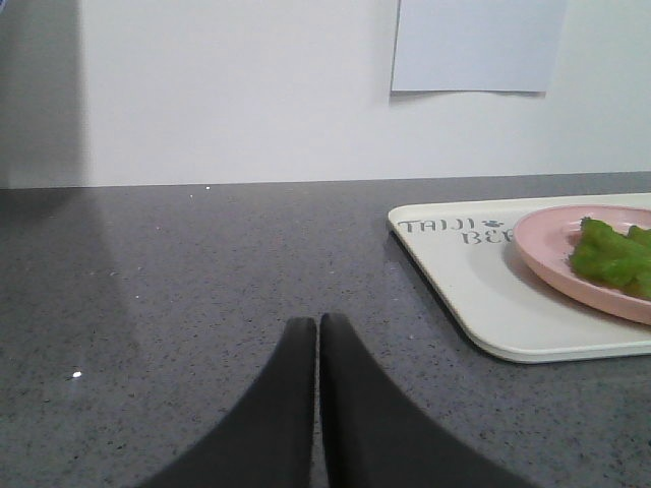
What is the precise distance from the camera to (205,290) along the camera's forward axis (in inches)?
15.83

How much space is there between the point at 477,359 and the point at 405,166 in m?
0.42

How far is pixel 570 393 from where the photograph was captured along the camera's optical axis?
28.6 cm

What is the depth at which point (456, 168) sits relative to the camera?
2.327 ft

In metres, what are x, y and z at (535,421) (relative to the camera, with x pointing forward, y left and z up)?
(0.266, -0.116, -0.107)

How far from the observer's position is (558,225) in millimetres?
477

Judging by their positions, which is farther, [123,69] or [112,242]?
[123,69]

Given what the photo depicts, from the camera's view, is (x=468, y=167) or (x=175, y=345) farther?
(x=468, y=167)

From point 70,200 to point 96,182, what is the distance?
2.92 inches

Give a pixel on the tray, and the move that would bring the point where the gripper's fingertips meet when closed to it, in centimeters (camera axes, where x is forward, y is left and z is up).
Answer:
[478,295], offset (26.5, -12.5, -2.8)

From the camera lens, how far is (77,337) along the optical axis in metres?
0.34

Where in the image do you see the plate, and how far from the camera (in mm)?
[548, 244], 451 mm

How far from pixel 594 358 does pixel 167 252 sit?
0.36 metres

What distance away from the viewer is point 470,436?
0.839 ft

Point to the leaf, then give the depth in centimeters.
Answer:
(610, 254), 40.1 centimeters

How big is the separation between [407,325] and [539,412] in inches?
4.00

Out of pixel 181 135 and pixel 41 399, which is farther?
pixel 181 135

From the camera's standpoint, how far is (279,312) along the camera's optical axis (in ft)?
1.21

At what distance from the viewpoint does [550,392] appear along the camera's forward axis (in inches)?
11.29

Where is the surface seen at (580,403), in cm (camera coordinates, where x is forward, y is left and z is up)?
(27.9, -14.6, -10.2)
